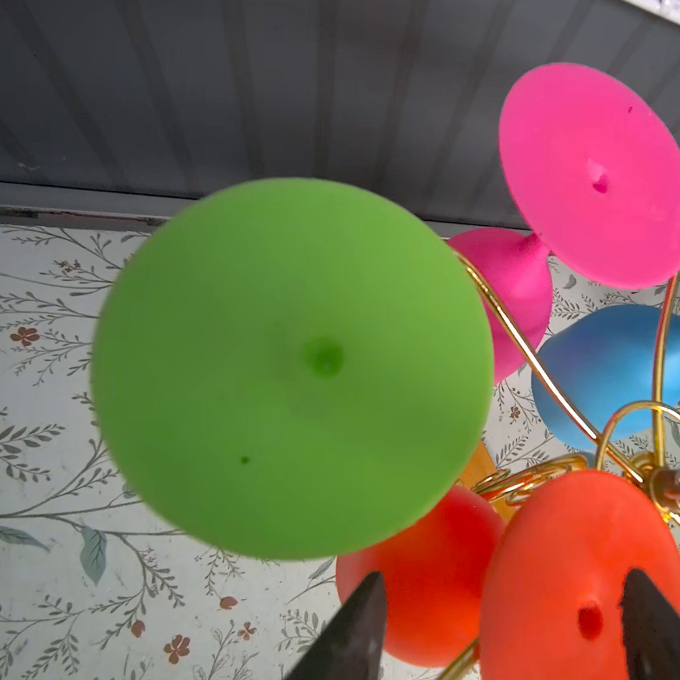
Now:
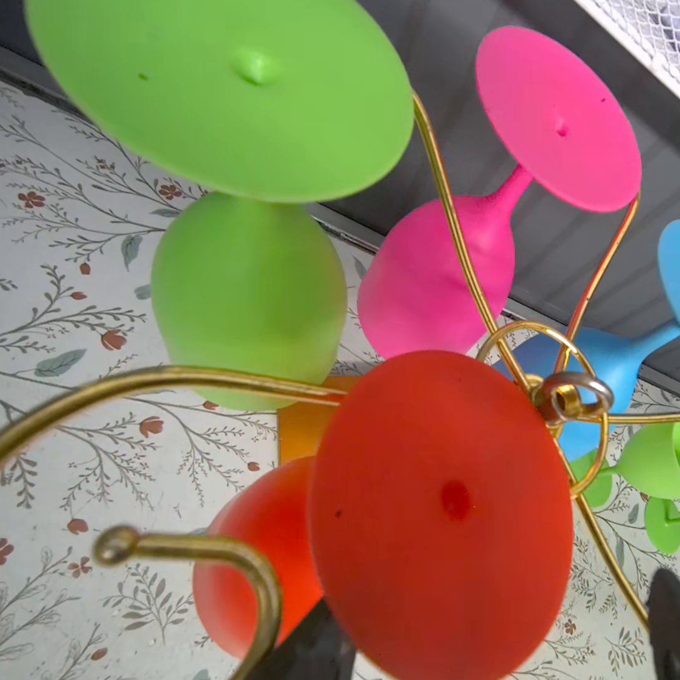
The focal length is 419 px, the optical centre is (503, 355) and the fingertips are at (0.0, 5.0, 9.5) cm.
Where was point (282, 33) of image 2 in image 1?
[323, 286]
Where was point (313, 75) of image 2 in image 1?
[374, 319]
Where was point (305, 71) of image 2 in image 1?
[365, 320]
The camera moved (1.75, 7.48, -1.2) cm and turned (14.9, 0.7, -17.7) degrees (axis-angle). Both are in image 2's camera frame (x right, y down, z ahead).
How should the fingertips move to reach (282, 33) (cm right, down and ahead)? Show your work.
Match in image 1: (323, 286)
Lens distortion: small
Without the rotation = (323, 286) rotated by (-14.9, -0.7, 17.7) degrees = (334, 343)
Parallax in y = 343 − 33 = 310 px
Pixels from centre = 343 − 355 = -12 px
Depth = (focal length × move down − pixels from centre × move ahead) ÷ parallax = (419 × 7.48 − (-12) × (-1.2)) ÷ 310 = (3134.12 − 14.4) ÷ 310 = 3119.72 ÷ 310 = 10.1 cm
Right of the camera ≈ -5.4 cm
Down from the camera ≈ -7.3 cm
From the fingertips = (right, down, depth) − fingertips = (-5.4, -7.3, 10.1) − (0.0, 5.0, 9.5) = (-5.4, -12.3, 0.6) cm
Between the fingers? no
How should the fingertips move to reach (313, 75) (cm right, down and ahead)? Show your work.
Match in image 1: (374, 319)
Lens distortion: small
Without the rotation = (374, 319) rotated by (-14.9, -0.7, 17.7) degrees = (369, 388)
Parallax in y = 388 − 75 = 313 px
Pixels from centre = 388 − 355 = 33 px
Depth = (focal length × move down − pixels from centre × move ahead) ÷ parallax = (419 × 7.48 − 33 × (-1.2)) ÷ 313 = (3134.12 − (-39.6)) ÷ 313 = 3173.72 ÷ 313 = 10.1 cm
Right of the camera ≈ -4.6 cm
Down from the camera ≈ -6.3 cm
From the fingertips = (right, down, depth) − fingertips = (-4.6, -6.3, 10.1) − (0.0, 5.0, 9.5) = (-4.6, -11.3, 0.6) cm
Between the fingers? no
